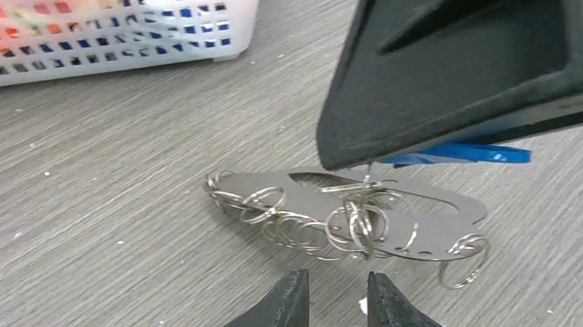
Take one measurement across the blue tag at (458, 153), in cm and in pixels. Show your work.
Actual size ~ 3.0 cm
Edges: (396, 156), (529, 151)
Size in the image = sqrt((529 - 396)**2 + (156 - 151)**2) = 133 px
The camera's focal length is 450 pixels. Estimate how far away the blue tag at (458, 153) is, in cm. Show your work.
Distance = focal length * actual size / size in the image = 450 * 3.0 / 133 = 10.2 cm
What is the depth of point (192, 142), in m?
0.272
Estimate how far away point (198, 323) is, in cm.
20.9
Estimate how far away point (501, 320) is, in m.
0.218
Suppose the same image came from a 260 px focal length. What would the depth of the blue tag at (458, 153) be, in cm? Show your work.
Distance = focal length * actual size / size in the image = 260 * 3.0 / 133 = 5.9 cm
